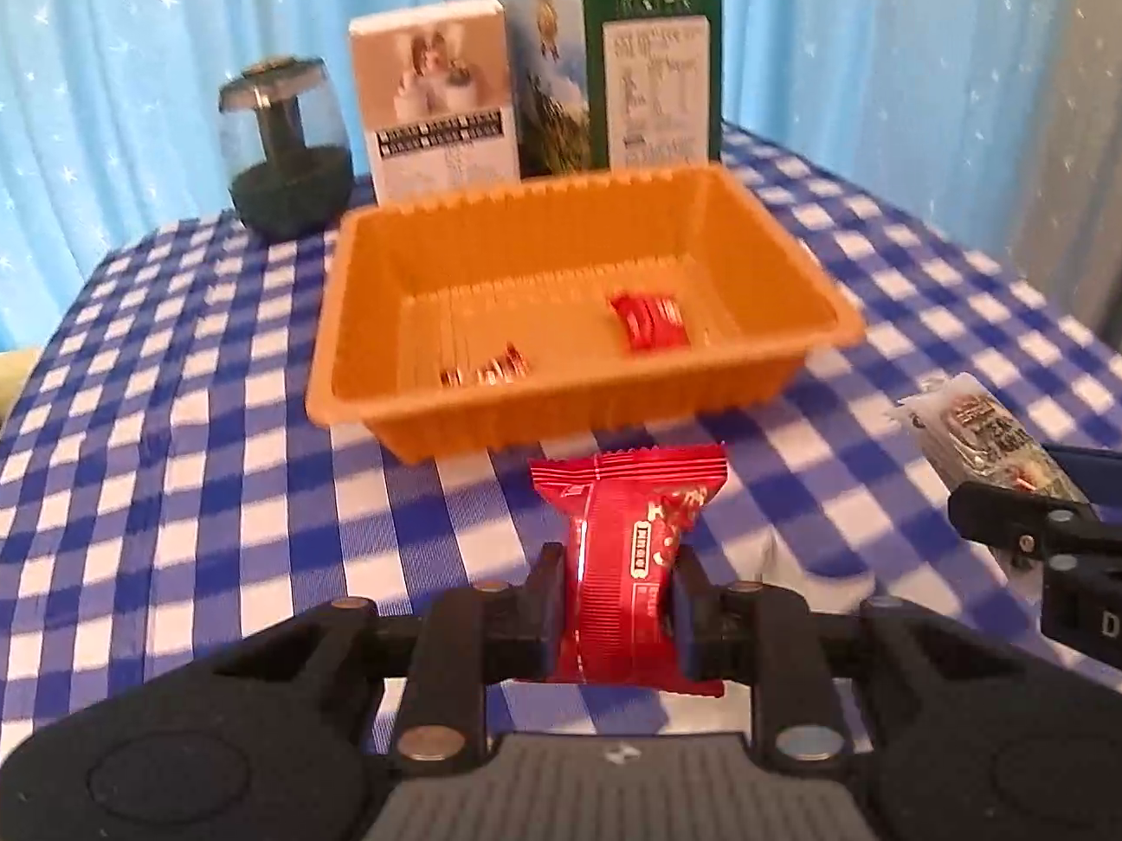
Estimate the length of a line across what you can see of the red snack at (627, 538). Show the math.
Physical span ≈ 5.6 cm
Edges: (624, 684), (629, 451)
Span in pixels = sqrt((629 - 624)^2 + (684 - 451)^2) = 233 px
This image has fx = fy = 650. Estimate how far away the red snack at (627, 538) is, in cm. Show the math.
Distance from the camera = focal length * physical span / span in pixels = 650 * 5.6 / 233 = 15.6 cm
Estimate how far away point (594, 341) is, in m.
0.40
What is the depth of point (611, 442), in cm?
33.6
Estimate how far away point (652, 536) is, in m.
0.14
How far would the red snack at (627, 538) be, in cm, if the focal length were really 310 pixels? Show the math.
Distance from the camera = focal length * physical span / span in pixels = 310 * 5.6 / 233 = 7.5 cm
